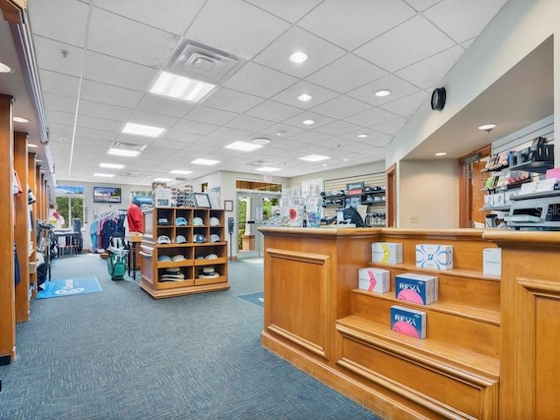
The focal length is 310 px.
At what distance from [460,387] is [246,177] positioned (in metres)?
9.76

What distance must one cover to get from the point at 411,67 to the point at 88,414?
421 centimetres

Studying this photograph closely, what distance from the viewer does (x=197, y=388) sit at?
94.6 inches

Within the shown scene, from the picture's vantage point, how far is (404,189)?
6.04 metres

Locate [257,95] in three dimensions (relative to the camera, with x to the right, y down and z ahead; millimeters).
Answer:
(-303, -1529, 4206)

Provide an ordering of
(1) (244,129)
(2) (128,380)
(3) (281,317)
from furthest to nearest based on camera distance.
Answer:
(1) (244,129), (3) (281,317), (2) (128,380)

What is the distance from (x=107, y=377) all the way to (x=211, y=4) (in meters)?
3.09

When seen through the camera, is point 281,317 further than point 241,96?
No

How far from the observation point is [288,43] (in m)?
2.97

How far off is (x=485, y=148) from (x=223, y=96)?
410 centimetres

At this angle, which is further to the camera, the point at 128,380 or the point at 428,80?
the point at 428,80

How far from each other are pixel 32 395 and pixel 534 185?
350 centimetres

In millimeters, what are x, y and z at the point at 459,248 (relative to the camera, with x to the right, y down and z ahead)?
(1258, 269, 2211)

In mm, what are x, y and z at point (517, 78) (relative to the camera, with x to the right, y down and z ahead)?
(1967, -1094, 2611)

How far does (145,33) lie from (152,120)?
2571 mm

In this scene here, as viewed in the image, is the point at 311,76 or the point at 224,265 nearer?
the point at 311,76

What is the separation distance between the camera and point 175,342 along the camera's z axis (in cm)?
330

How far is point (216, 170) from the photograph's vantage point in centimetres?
1037

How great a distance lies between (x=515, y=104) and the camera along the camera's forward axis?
3201mm

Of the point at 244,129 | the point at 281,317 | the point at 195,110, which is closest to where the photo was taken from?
the point at 281,317

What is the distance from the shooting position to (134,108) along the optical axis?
4.62 metres

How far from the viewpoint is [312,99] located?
14.3 feet

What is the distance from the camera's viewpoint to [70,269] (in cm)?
842
